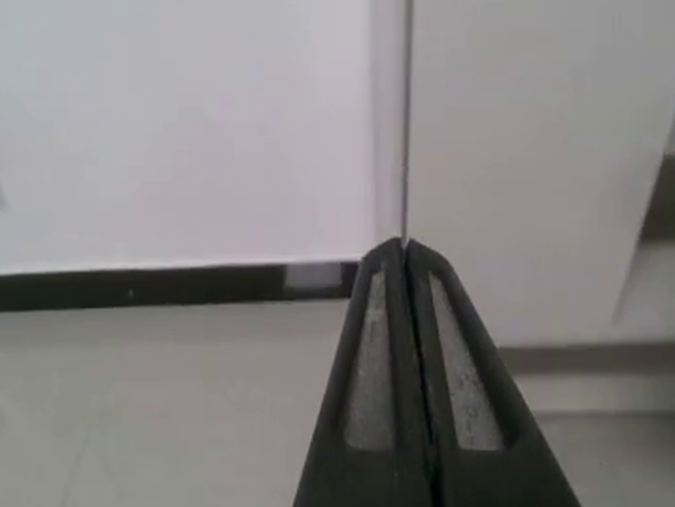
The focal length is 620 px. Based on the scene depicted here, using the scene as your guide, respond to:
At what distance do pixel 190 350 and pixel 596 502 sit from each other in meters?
0.485

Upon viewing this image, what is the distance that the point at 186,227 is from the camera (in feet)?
2.504

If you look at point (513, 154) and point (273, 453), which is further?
point (273, 453)

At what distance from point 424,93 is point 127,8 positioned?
355 mm

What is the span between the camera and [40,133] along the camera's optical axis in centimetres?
69.7

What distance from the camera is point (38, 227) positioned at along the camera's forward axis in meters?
0.759

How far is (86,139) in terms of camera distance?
70.0 cm

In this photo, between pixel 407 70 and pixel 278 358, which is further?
pixel 278 358

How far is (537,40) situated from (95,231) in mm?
562

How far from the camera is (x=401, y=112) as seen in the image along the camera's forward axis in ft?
1.484

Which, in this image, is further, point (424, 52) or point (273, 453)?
point (273, 453)

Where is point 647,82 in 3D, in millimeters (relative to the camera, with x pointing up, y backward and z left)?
(125, -448, -227)

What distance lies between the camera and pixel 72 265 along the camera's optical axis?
2.578ft

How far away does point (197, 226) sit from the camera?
762mm

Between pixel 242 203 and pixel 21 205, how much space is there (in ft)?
0.863

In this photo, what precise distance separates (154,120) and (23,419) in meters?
0.367

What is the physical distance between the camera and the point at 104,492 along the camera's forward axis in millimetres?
617

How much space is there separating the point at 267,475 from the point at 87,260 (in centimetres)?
36.4

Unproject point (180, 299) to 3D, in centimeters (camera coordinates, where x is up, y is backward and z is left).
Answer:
(-6.1, -80.4, 20.4)

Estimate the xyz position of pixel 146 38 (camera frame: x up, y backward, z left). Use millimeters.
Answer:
(220, -647, 196)

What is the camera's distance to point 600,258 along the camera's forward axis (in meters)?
0.537
